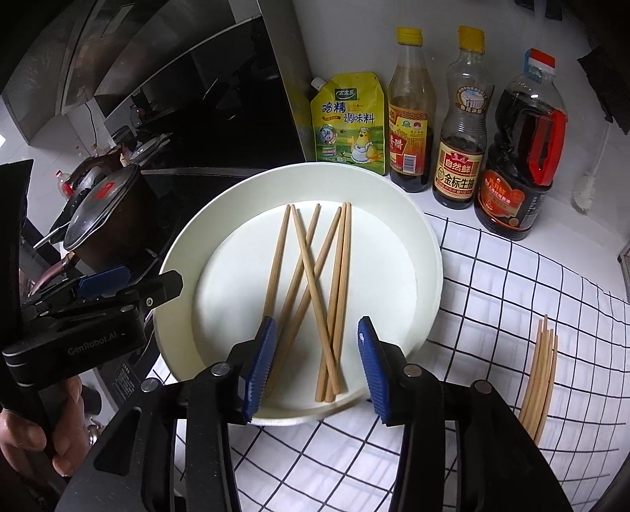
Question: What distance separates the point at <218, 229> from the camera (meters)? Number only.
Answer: 0.308

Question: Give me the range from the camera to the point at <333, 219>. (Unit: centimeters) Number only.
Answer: 29.9

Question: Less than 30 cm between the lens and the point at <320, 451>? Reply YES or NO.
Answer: YES

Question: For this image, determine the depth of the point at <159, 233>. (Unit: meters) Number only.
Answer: 0.332

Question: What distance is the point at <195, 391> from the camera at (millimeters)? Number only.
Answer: 65

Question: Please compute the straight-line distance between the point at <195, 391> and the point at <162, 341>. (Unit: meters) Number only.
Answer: 0.163

